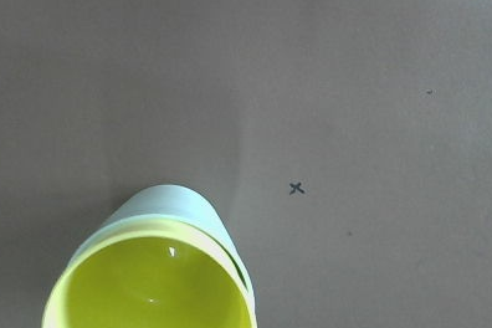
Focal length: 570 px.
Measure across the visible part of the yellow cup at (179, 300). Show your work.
True size ≈ 7.9 cm
Edges: (49, 300), (254, 300)
Apparent size = 254 − 49 = 205 px
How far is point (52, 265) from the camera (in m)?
0.306
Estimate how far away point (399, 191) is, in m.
0.302
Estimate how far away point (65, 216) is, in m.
0.304
